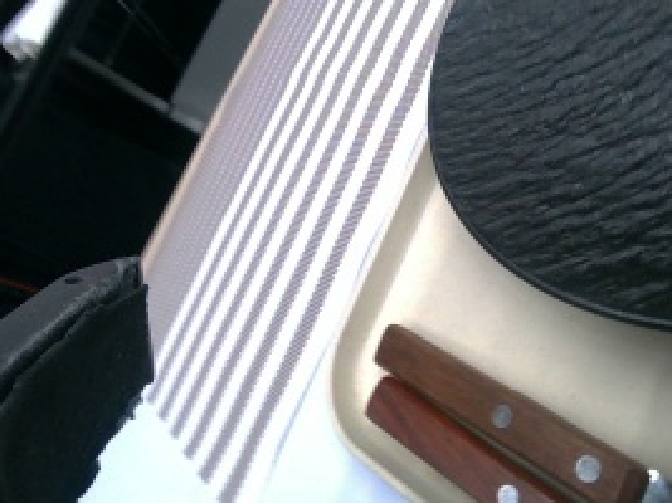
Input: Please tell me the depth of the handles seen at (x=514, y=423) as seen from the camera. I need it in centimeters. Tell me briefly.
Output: Somewhere near 14.3 centimeters.
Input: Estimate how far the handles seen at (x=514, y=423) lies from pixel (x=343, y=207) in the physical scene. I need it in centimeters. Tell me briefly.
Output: About 14.6 centimeters apart.
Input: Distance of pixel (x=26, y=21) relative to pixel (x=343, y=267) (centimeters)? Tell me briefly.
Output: It's about 107.6 centimeters.
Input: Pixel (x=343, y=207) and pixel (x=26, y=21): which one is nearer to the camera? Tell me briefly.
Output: Pixel (x=343, y=207) is nearer the lens.
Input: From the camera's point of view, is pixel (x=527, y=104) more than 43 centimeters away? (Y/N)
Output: N
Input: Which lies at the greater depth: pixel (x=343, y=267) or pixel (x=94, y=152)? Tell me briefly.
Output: Pixel (x=94, y=152) is further.
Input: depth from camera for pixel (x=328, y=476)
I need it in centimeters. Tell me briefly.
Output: 20.8 centimeters from the camera.
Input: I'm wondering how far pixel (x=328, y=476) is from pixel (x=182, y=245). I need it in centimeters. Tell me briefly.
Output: 23.1 centimeters or so.
